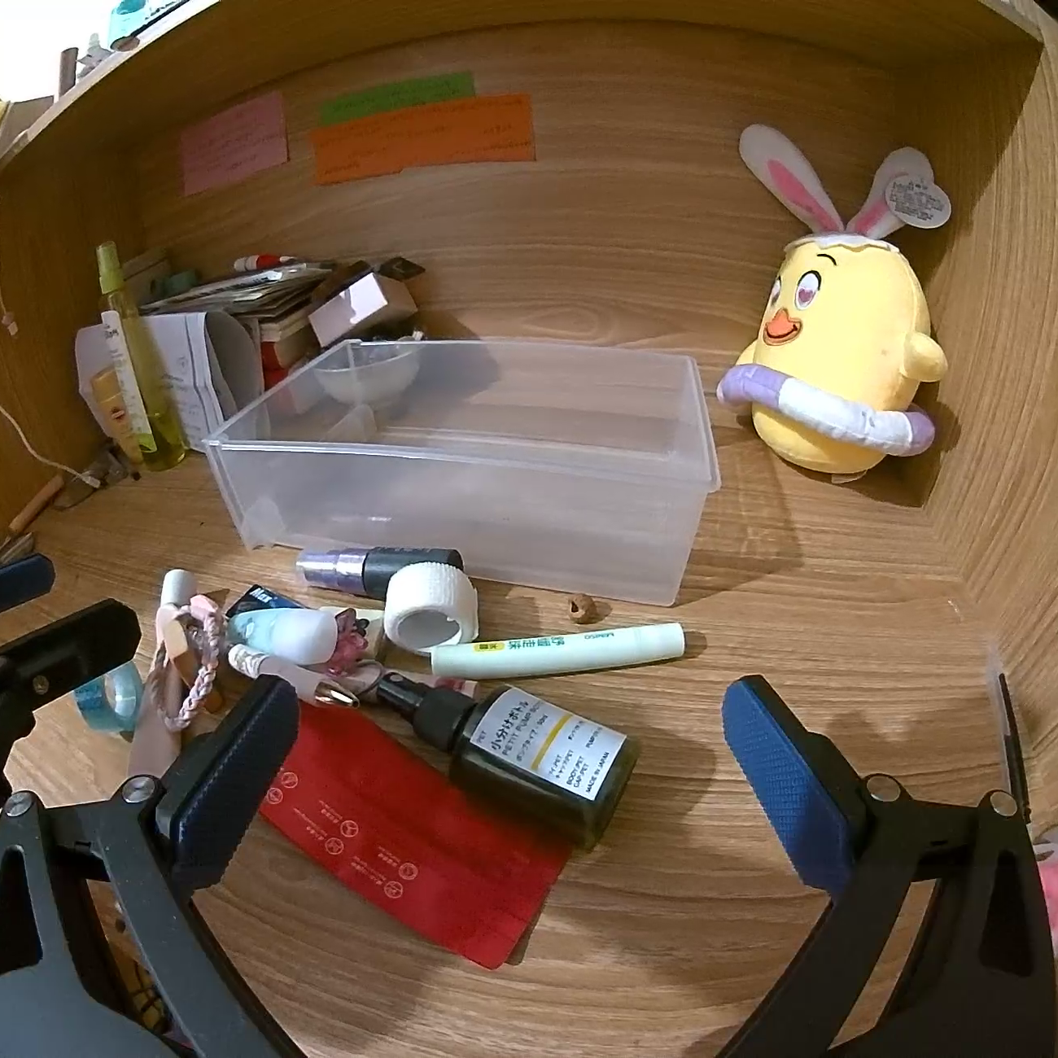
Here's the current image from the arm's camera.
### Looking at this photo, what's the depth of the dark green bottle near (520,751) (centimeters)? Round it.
~14 cm

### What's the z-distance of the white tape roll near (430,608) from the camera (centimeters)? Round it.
~20 cm

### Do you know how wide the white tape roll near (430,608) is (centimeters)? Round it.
~4 cm

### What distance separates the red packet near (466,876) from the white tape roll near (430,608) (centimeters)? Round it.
~10 cm

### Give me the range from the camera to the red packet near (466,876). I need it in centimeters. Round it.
~14 cm

